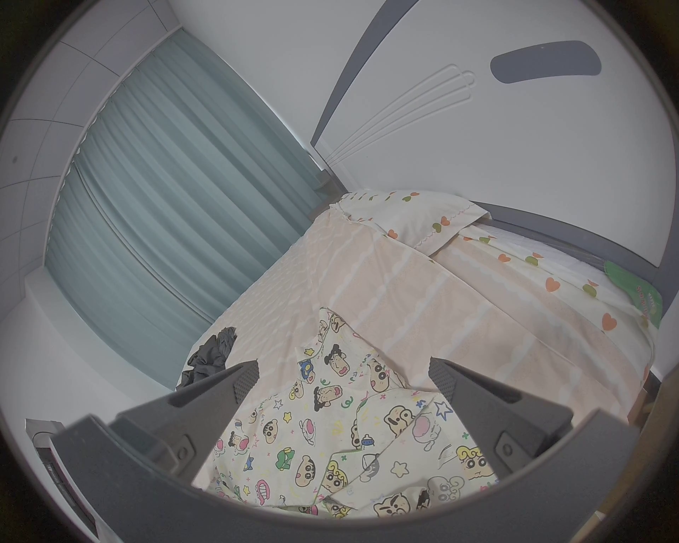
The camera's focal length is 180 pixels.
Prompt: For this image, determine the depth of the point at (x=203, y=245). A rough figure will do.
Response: About 132 cm from the camera.

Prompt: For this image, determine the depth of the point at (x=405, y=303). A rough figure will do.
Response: About 30 cm from the camera.

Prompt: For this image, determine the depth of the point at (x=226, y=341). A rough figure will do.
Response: About 74 cm from the camera.

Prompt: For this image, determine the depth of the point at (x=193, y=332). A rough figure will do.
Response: About 153 cm from the camera.

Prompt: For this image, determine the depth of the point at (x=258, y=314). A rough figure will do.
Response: About 81 cm from the camera.

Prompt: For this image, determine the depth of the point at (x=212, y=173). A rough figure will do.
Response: About 115 cm from the camera.

